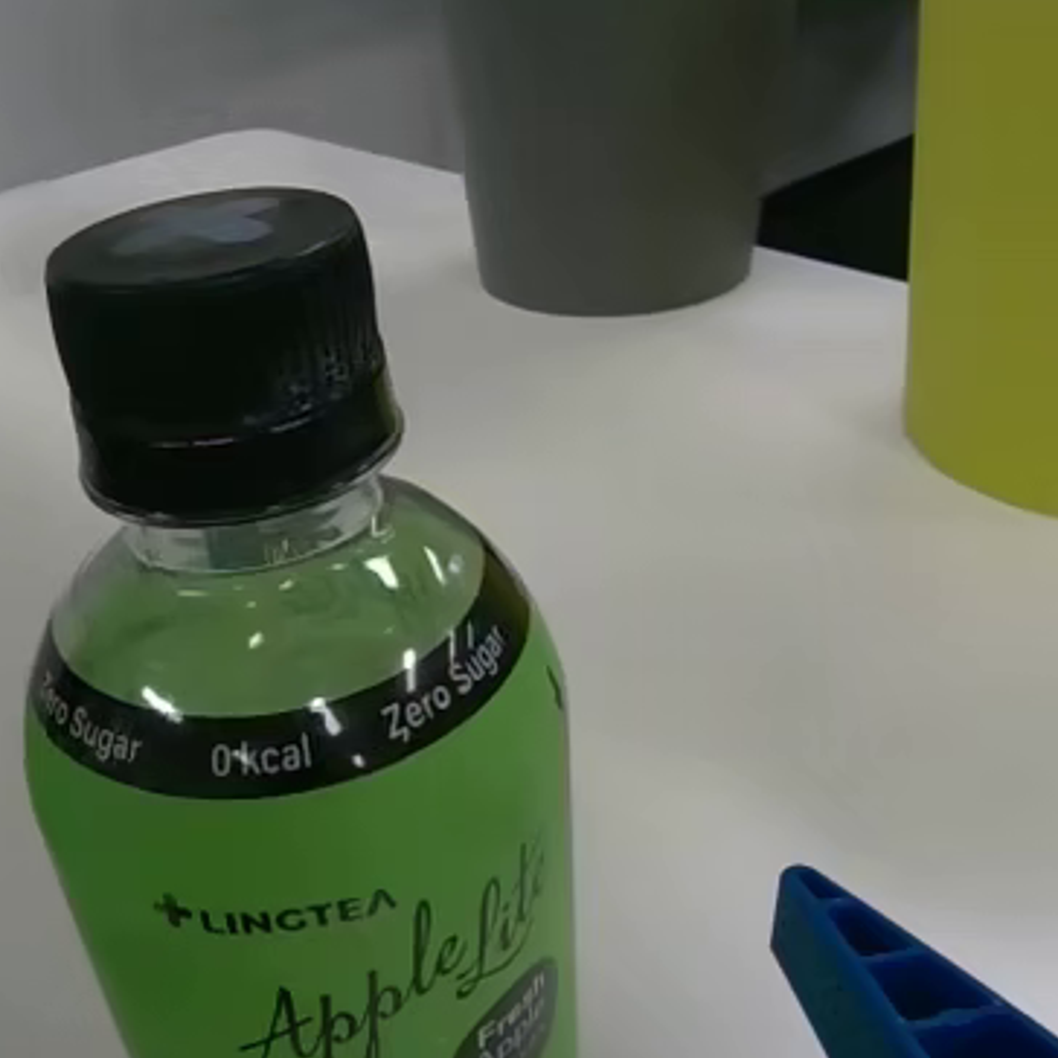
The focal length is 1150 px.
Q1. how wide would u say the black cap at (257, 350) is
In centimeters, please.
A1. 2.8 cm

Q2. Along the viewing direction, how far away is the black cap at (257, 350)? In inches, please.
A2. 3.8 in

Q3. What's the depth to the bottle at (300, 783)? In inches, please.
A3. 4.2 in

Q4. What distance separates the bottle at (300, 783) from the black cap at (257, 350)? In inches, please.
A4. 1.6 in

